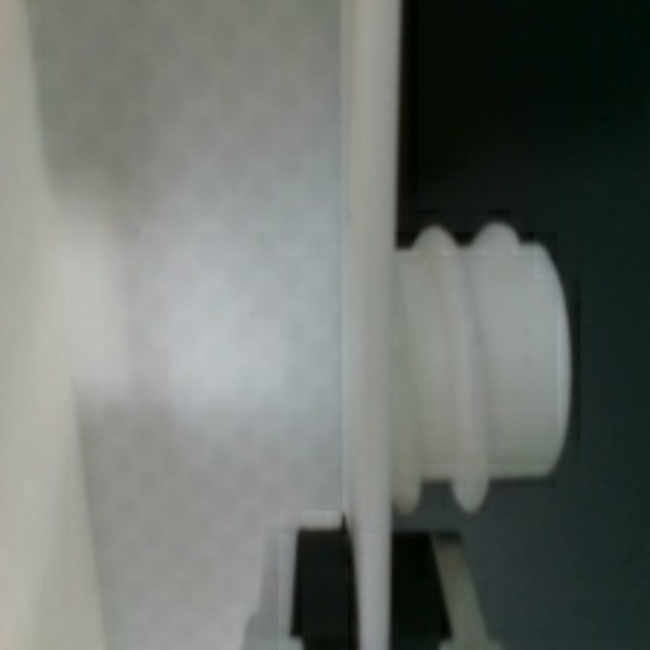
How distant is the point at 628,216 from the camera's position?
0.127 meters

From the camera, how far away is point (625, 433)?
0.458ft

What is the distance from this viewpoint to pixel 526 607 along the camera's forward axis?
149 millimetres

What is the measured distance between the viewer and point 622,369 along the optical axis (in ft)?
0.445

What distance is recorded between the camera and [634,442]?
0.140 meters
